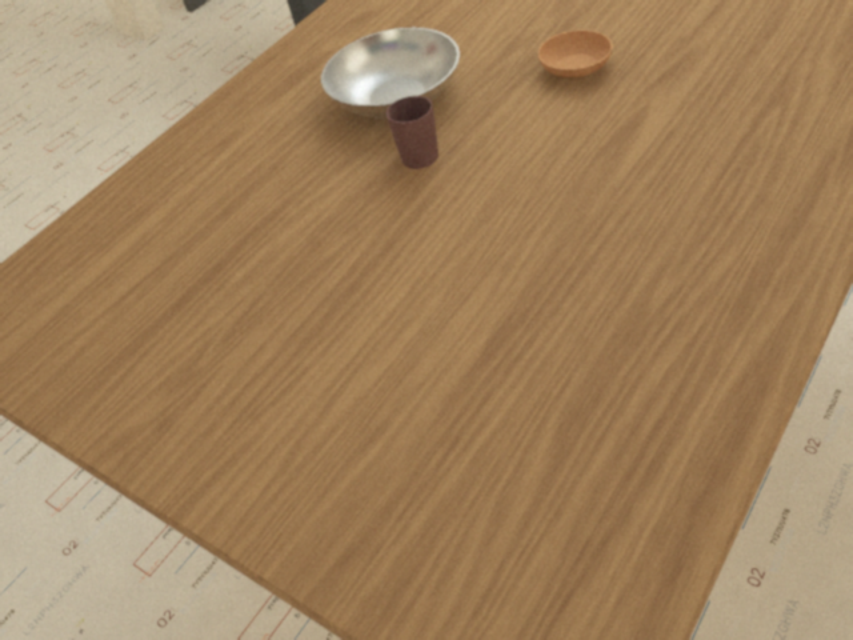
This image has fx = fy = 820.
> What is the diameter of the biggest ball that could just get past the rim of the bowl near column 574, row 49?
approx. 9.5 cm
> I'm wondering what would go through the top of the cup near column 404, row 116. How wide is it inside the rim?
approx. 5.4 cm
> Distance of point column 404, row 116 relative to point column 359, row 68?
approx. 19.9 cm
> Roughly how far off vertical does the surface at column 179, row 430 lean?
approx. 90°
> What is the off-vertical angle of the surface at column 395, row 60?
approx. 53°
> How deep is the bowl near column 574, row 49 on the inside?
approx. 2.4 cm
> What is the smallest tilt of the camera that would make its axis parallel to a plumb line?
approx. 44°
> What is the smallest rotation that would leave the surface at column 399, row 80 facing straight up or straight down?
approx. 2°
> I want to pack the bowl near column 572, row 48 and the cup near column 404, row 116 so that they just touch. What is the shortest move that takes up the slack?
approx. 18.9 cm
